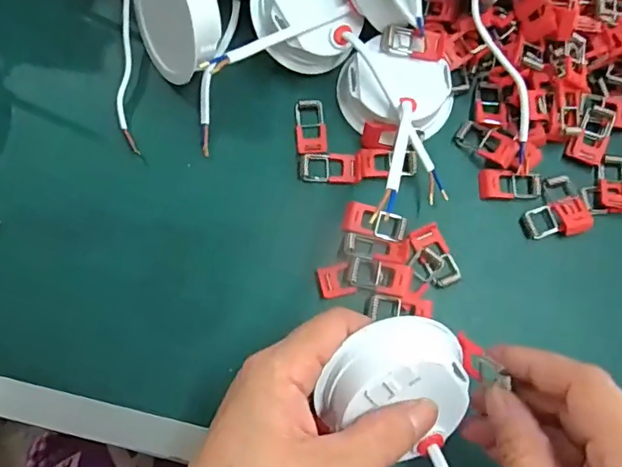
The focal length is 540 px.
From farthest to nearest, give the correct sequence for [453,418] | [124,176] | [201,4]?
[124,176] → [201,4] → [453,418]

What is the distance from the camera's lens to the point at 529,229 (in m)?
0.320

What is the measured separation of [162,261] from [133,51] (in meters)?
0.133

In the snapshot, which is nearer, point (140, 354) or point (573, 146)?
point (140, 354)

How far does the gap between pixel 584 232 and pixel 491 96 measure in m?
0.103

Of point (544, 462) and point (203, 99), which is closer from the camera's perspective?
point (544, 462)

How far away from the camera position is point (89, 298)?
0.308m

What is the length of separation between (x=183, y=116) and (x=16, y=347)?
163 mm

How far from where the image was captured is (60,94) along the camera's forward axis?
33.7 cm

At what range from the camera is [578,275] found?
31.8 centimetres

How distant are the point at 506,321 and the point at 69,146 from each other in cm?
28.2

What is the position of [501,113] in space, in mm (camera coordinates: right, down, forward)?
(118, -75, 333)

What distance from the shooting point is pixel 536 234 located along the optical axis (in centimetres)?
31.9

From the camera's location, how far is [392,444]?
0.213 meters

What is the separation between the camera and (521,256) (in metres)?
0.319

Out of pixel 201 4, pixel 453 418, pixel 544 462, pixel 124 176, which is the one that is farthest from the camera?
pixel 124 176

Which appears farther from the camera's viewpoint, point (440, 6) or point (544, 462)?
point (440, 6)

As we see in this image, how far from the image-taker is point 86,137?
0.330m

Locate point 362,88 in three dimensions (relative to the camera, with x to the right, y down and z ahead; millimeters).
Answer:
(30, -87, 319)

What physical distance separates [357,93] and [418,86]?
0.124ft

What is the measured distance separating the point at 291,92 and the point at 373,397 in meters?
0.200

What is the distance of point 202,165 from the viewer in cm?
32.7

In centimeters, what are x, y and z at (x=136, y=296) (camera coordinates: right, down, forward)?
(-10.0, 3.6, 30.8)
